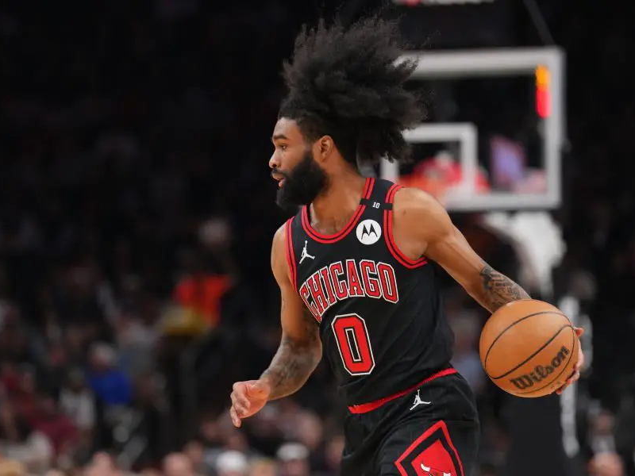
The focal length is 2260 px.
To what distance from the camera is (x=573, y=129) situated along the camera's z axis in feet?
93.2

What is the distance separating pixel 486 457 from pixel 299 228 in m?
11.1

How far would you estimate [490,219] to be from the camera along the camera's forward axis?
18235 mm

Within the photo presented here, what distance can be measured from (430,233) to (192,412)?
14.4 m

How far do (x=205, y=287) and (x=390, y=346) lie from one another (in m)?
16.7

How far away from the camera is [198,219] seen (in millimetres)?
28030

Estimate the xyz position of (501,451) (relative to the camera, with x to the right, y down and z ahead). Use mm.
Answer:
(1602, 1865, 19735)

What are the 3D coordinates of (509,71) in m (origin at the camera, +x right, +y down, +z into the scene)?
(1.53, -1.33, 18.05)

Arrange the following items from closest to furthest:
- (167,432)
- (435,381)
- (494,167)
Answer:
(435,381) < (494,167) < (167,432)

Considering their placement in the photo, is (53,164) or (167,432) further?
(53,164)

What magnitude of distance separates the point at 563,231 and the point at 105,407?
4.98 metres

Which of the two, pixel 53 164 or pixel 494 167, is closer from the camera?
pixel 494 167

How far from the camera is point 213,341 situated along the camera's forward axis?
23.3 metres

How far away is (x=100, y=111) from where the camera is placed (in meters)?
31.3

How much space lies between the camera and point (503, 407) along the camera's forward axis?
19892mm

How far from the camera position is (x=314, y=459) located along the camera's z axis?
2002 centimetres

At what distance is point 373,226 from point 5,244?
65.0ft

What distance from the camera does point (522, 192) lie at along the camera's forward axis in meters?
17.6

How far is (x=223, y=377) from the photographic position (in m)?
22.9

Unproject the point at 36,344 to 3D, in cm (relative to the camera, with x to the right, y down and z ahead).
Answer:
(-308, 117, 2478)

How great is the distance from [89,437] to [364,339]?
13.9m

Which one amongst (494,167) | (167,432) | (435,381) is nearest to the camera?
(435,381)

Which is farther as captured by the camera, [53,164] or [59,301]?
[53,164]
